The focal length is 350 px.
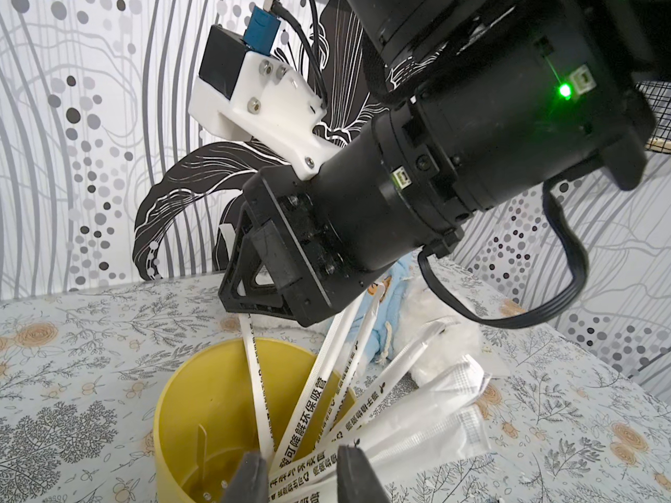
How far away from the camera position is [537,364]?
0.577m

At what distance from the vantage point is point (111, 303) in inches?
17.28

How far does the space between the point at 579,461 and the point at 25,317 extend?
0.671m

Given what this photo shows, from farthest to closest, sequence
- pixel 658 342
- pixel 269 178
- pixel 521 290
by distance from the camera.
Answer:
1. pixel 521 290
2. pixel 658 342
3. pixel 269 178

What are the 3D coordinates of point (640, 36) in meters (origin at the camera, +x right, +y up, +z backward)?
(0.093, 0.062, -0.123)

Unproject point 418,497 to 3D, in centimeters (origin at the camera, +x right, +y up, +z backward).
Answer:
(7.7, -21.9, -33.8)

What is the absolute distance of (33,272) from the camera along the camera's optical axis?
0.427m

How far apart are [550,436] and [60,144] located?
0.680 m

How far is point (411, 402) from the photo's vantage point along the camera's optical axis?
150 mm

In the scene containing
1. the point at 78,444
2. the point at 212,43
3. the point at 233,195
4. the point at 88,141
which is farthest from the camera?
the point at 233,195

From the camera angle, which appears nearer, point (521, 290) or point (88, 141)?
point (88, 141)

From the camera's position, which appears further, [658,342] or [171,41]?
[658,342]

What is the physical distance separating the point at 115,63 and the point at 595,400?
2.485 ft

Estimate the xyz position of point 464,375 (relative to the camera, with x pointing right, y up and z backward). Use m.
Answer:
(0.050, -0.046, -0.144)

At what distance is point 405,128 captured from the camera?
5.73 inches

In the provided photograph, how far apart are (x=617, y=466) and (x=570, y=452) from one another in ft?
0.181

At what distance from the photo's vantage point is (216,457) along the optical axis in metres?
0.265

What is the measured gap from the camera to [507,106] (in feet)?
0.414

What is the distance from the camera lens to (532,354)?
0.595 meters

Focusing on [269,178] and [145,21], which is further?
[145,21]

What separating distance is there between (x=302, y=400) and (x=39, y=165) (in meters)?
0.416

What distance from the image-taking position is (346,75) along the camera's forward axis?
0.593 meters

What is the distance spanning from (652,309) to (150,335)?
0.776 metres
